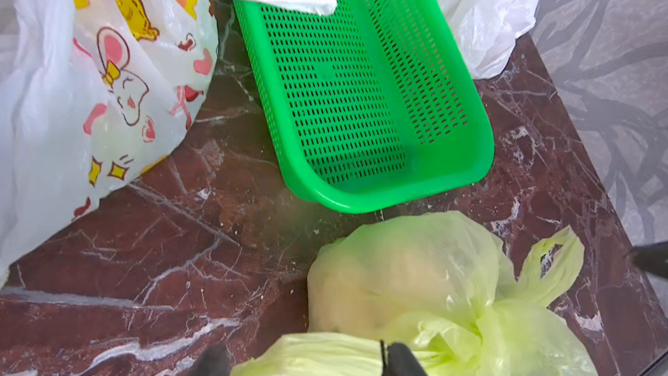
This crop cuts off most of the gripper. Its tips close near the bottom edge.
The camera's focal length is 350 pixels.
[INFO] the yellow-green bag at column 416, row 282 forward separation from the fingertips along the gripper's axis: 123 mm.
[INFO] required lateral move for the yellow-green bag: Right.
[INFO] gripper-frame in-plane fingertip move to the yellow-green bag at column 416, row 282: Right: 79 mm / down: 93 mm.
